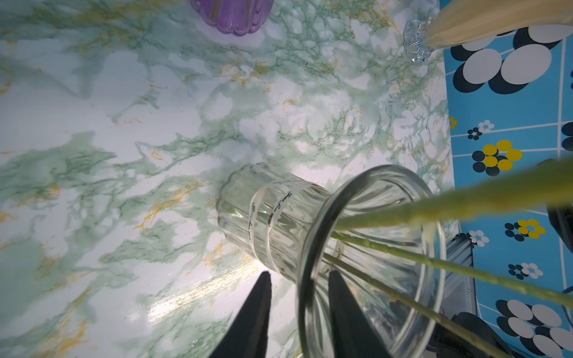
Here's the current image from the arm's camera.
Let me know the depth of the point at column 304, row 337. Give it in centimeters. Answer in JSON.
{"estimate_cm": 7.4}
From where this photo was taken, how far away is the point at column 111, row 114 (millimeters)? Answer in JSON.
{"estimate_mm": 205}
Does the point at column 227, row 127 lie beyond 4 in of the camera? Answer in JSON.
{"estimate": true}
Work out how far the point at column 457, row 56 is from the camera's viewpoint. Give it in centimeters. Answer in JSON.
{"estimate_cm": 57.5}
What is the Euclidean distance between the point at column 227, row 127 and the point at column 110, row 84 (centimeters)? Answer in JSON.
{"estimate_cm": 12.1}
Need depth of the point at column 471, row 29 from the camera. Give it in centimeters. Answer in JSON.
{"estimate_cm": 36.3}
